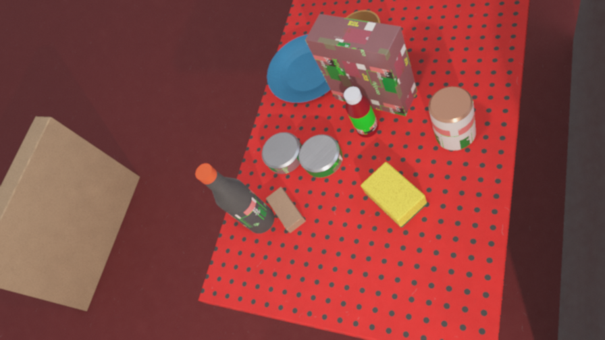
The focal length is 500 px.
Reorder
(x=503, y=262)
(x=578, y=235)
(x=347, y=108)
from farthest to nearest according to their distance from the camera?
(x=578, y=235), (x=347, y=108), (x=503, y=262)

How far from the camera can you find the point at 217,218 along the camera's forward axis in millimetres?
2196

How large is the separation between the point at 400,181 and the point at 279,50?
466 millimetres

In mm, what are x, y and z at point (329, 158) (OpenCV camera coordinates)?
(52, -22, 972)

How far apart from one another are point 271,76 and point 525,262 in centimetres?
112.7

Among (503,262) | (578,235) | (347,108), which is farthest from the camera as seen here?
(578,235)

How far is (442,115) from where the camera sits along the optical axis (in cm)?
84.4

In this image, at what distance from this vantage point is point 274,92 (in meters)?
1.115

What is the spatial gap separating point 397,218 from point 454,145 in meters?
0.175

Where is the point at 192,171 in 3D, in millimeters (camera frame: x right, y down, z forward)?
(-526, 5, 2362)

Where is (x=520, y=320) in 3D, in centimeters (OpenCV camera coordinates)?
(71.3, 49.0, 161.7)

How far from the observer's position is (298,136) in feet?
3.492

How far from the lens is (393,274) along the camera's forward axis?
86.7 cm

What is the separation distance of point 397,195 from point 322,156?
0.177m

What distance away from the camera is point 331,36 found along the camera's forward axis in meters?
0.886

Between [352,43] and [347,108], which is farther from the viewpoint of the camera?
[347,108]

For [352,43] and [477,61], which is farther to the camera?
[477,61]

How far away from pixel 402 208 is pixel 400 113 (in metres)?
0.219

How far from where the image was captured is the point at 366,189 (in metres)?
0.911

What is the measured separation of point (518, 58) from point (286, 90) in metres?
0.484

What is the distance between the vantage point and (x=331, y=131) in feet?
3.411

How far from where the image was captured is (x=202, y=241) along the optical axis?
217.0 centimetres

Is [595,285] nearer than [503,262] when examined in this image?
No
